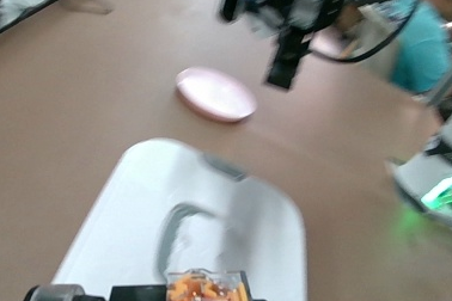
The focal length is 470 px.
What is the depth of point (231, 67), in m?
1.246
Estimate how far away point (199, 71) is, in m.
1.100
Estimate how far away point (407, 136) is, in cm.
134.7
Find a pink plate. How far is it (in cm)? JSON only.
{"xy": [213, 94], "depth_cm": 104.2}
